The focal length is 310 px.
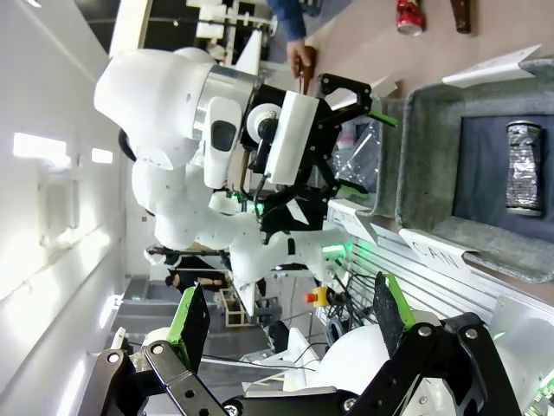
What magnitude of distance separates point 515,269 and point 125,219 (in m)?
5.876

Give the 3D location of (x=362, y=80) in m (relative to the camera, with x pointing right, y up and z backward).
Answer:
(0.207, 0.342, -0.740)

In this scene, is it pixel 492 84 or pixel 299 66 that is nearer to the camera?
pixel 492 84

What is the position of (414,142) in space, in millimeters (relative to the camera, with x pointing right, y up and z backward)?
(206, 110, -451)

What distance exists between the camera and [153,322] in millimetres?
4190

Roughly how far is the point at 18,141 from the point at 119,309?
341.3cm

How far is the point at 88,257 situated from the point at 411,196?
3.886 metres

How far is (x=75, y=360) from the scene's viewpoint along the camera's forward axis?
8.618ft

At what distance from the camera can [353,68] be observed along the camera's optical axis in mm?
775

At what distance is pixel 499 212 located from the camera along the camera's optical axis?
14.46 inches

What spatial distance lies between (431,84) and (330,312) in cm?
87.3

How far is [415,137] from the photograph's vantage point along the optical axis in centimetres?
45.0

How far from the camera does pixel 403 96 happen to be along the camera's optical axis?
581 mm

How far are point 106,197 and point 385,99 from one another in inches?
183.95

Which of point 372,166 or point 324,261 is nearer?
point 372,166

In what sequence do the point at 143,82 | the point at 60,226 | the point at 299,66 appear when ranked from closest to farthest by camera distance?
the point at 143,82, the point at 299,66, the point at 60,226

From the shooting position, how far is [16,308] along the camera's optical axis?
5.193ft

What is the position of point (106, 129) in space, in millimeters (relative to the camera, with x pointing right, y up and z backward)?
(-2589, 1241, -4041)

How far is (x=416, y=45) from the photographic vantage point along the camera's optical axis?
1.738 ft

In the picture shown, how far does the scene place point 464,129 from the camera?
1.404 feet

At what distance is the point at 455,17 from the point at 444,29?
0.241ft

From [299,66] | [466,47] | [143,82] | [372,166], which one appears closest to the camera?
[143,82]
